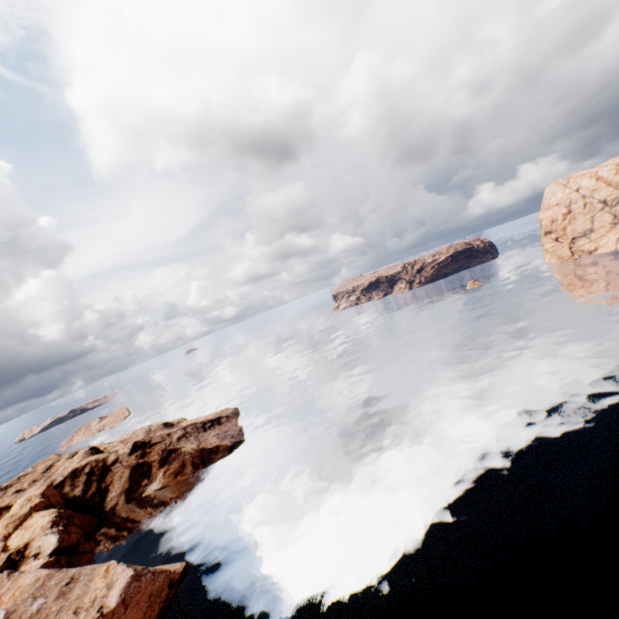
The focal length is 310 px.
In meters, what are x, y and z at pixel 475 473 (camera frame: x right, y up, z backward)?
(19.54, -19.32, -36.47)

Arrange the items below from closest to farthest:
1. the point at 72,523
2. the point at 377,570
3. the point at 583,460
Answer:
the point at 377,570 → the point at 583,460 → the point at 72,523

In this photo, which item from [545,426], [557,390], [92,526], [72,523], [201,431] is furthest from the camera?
[201,431]

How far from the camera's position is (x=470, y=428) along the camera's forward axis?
44.2 meters

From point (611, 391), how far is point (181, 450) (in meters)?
72.9

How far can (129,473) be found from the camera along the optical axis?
203 ft

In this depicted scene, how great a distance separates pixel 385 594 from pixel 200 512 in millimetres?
33124

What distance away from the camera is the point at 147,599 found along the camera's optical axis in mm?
30562

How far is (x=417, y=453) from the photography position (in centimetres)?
4359

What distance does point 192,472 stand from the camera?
2448 inches

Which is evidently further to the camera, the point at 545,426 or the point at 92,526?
the point at 92,526

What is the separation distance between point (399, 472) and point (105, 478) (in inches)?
2297

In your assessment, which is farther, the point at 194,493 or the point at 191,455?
the point at 191,455

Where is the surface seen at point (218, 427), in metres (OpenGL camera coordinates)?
(-22.22, -28.81, -75.25)

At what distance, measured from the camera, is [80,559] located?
47.2 meters

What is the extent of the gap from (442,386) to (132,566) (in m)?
52.4

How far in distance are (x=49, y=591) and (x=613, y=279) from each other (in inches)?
4702

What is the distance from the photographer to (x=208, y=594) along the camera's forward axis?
113 feet

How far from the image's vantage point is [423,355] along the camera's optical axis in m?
76.5

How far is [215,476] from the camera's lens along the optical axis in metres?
58.2

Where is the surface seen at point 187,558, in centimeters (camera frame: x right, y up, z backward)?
(-1607, -3272, -4066)

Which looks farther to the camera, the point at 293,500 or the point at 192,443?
the point at 192,443

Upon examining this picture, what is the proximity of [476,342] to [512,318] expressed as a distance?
48.0 feet
